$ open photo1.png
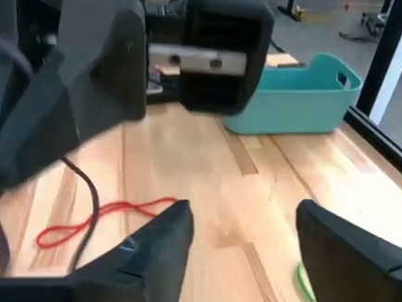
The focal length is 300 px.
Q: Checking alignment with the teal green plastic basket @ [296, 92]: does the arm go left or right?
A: Right!
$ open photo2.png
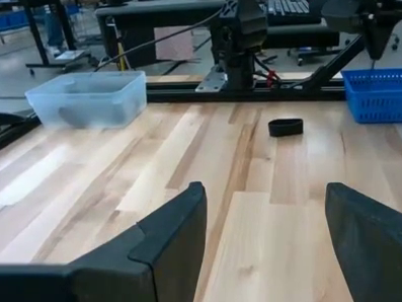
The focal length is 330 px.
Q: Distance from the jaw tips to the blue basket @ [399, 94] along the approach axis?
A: Approx. 37.5 centimetres.
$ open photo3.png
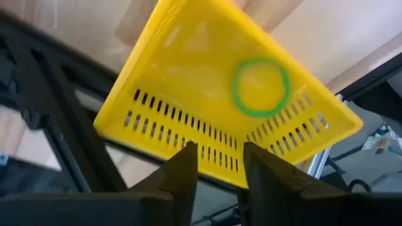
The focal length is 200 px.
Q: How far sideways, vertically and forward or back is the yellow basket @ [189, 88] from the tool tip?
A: 2.3 centimetres left, 1.5 centimetres up and 8.5 centimetres forward from the fingertips.
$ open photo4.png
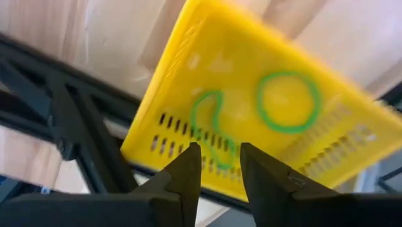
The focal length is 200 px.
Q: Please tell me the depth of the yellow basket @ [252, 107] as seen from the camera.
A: Looks like 18.1 centimetres.
